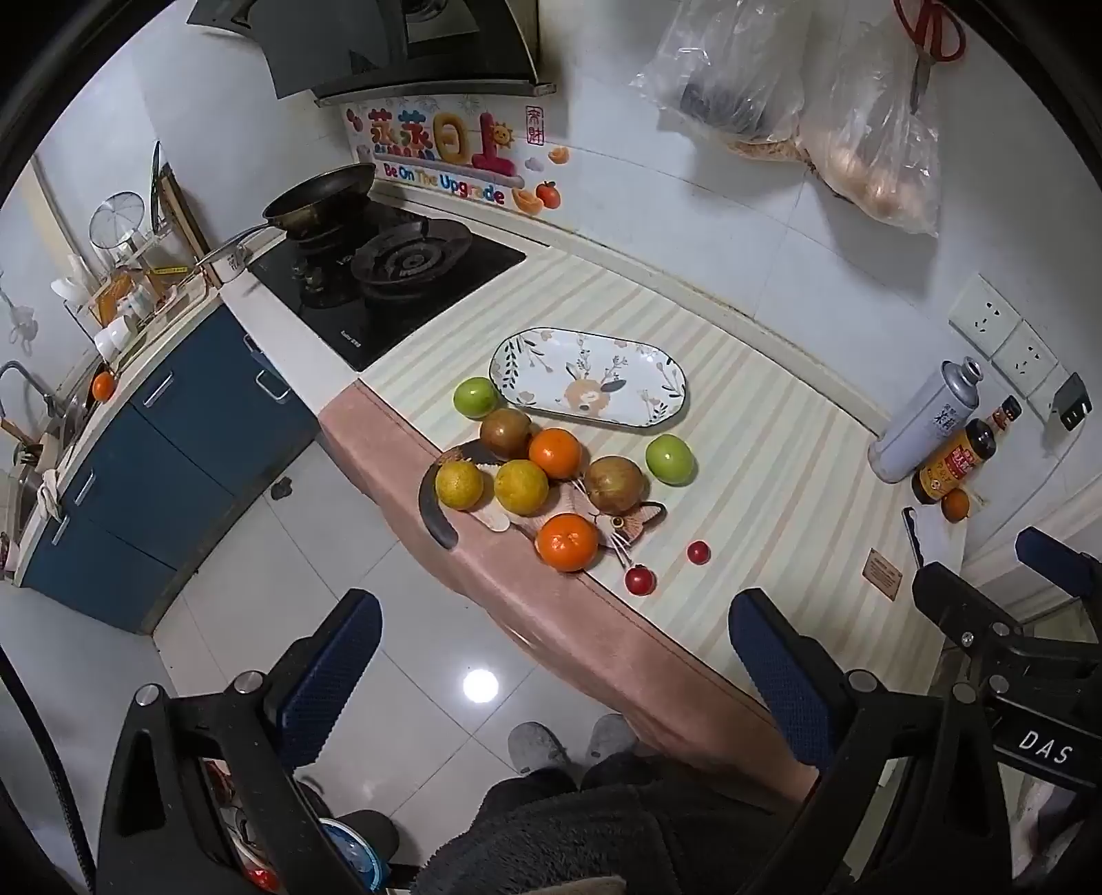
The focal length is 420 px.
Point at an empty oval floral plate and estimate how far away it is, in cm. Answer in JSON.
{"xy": [538, 345], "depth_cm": 63.4}
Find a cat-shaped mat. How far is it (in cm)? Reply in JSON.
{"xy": [638, 515], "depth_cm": 51.2}
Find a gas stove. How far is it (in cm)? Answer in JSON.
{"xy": [386, 276], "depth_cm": 73.3}
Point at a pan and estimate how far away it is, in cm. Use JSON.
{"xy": [321, 200], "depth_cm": 71.3}
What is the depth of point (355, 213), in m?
0.83
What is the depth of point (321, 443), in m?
1.51
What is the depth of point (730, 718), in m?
0.39
